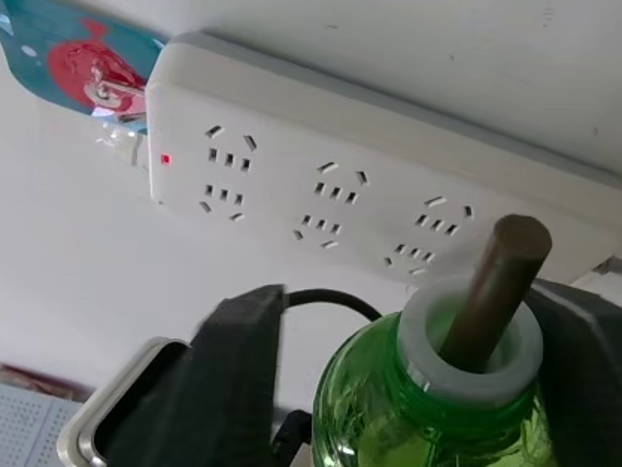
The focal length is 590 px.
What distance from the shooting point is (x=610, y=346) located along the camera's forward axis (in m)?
0.069

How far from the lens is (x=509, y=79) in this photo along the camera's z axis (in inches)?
7.14

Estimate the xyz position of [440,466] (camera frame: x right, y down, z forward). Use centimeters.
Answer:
(2.0, 3.7, 9.0)

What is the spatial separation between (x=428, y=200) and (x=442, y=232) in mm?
18

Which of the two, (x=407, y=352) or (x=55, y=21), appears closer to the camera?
(x=407, y=352)

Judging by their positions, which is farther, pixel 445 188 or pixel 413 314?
pixel 445 188

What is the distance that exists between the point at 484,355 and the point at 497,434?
14 millimetres

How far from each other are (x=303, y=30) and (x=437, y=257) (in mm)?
102

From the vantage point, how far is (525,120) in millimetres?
194

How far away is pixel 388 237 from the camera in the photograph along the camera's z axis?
0.232m

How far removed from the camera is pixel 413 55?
0.610 ft

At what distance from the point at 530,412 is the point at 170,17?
17.2 centimetres

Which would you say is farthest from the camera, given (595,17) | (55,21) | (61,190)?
(61,190)

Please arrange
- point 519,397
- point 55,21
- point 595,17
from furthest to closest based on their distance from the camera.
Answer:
point 55,21 > point 595,17 > point 519,397

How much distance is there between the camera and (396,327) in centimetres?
9.0

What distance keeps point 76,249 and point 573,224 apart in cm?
33.3

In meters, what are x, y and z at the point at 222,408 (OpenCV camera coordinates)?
(-0.010, 0.020, 0.066)

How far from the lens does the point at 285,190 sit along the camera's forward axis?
0.222 metres

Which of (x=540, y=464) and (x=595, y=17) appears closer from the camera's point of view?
(x=540, y=464)

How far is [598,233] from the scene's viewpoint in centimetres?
19.1

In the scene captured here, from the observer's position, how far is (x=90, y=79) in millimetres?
234

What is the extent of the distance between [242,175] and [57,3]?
0.085 m

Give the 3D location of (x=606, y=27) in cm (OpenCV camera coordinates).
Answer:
(8.0, -5.6, 15.2)
